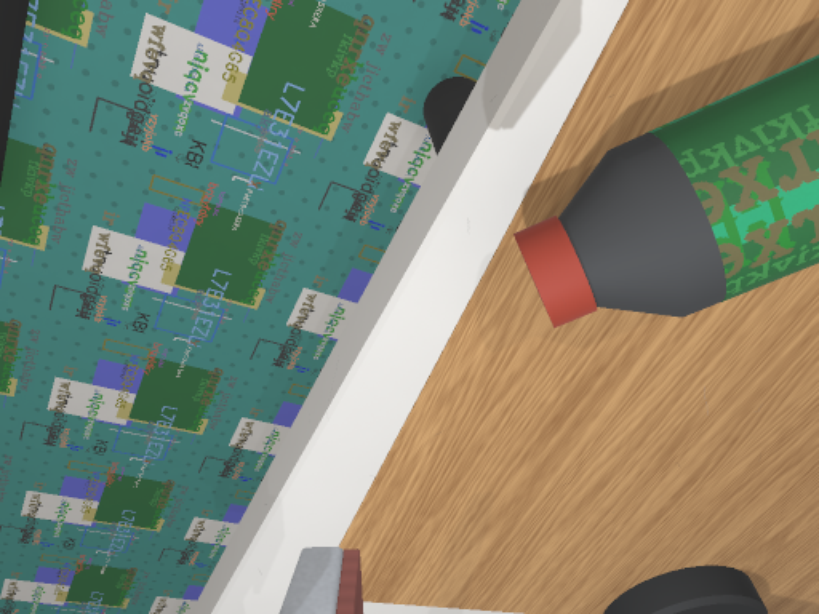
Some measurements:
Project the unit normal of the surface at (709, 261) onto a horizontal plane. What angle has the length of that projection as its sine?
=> ~11 degrees
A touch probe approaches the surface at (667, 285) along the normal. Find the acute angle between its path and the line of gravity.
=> ~31 degrees
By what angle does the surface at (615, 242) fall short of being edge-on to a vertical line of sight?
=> ~39 degrees
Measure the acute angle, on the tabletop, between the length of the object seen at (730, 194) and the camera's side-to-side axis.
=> ~24 degrees
